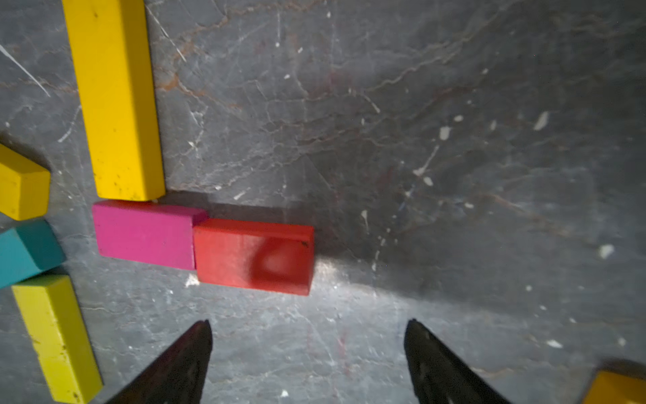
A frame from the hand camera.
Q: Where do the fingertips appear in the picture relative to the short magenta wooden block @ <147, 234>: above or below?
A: Below.
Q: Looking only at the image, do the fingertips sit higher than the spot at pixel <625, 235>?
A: No.
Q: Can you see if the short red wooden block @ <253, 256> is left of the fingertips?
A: Yes.
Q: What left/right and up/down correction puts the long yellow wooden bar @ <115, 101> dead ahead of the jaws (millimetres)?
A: 93 millimetres left, 80 millimetres up.
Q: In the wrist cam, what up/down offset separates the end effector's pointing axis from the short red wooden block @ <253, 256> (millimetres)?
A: 16 millimetres up.
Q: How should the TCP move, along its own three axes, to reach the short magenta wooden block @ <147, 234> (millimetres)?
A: 88 millimetres left, 21 millimetres up, 35 millimetres forward.
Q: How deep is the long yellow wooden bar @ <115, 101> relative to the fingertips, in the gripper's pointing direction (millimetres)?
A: 49 millimetres.
